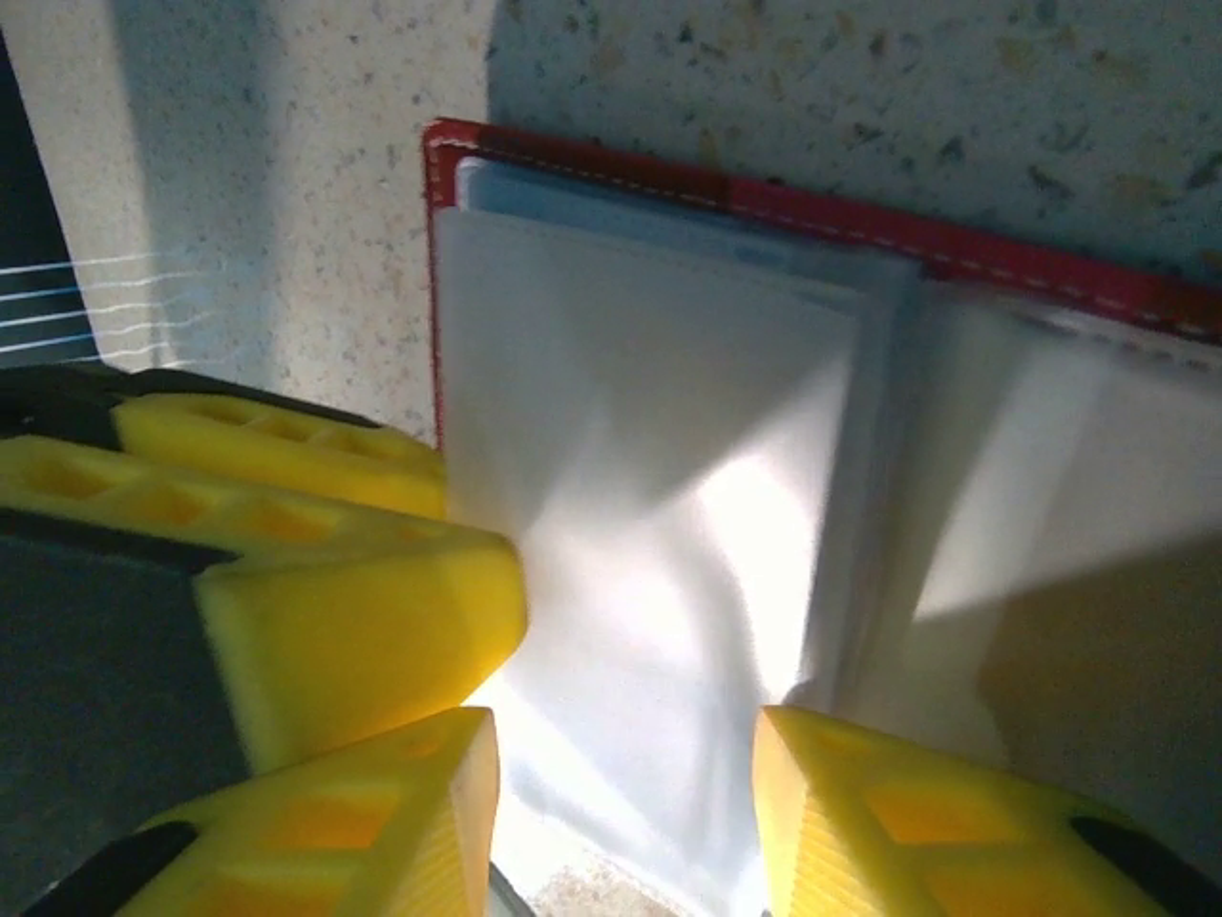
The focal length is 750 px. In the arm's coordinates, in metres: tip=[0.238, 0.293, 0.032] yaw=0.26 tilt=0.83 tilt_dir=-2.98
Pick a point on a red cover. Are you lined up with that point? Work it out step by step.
Red cover: pixel (957, 253)
Where the gripper would land if lowered straight down: (701, 693)
Error right in the picture ≈ 0.023 m
Error up in the picture ≈ 0.059 m
Picture right, in the arm's axes = (cos(yaw), sin(yaw)) = (cos(0.26), sin(0.26)) = (0.966, 0.257)
Picture up, in the arm's axes = (-sin(yaw), cos(yaw)) = (-0.257, 0.966)
Move = error right × picture right + error up × picture up = 0.023 × (0.966, 0.257) + 0.059 × (-0.257, 0.966) = (0.007, 0.063) m
Goal = tip + move = (0.238, 0.293) + (0.007, 0.063) = (0.245, 0.356) m
Length of the move = √(0.007² + 0.063²) = 0.063 m
Lined up (within 0.02 m)? 0.063 ≥ 0.02, so no
